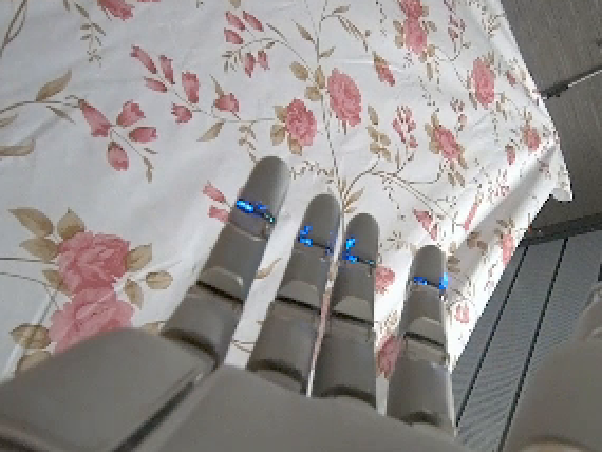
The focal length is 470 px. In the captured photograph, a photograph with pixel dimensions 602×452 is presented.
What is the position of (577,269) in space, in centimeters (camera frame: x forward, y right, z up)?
(186.6, 119.5, -16.7)

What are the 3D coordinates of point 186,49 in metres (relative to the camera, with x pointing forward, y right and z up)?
(0.507, -0.105, 0.154)

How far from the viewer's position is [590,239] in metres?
1.976

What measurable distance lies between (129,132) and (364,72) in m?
0.340

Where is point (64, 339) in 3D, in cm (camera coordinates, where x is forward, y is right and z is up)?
(38.7, -17.8, -8.3)

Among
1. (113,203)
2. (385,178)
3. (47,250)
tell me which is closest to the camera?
(47,250)

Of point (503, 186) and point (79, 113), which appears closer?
point (79, 113)

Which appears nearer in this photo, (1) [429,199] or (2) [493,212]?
(1) [429,199]

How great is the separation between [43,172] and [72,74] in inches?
3.23

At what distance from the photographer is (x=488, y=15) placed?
958 mm

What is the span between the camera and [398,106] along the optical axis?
69.8 cm

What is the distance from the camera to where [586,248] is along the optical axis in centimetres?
194.3

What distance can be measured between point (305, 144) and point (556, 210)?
1906 millimetres

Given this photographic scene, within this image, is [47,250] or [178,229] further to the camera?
[178,229]

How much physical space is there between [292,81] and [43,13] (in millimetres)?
244

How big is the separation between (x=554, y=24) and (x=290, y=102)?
5.399ft

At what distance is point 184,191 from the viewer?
0.472m

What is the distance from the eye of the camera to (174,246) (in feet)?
1.485

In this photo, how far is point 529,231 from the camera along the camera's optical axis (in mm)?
2205

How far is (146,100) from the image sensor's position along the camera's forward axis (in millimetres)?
470

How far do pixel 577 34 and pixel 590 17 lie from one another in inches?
2.49

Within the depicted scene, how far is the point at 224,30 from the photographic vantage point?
0.540 m

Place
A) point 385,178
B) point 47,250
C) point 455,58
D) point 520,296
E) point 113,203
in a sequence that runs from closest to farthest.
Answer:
point 47,250
point 113,203
point 385,178
point 455,58
point 520,296
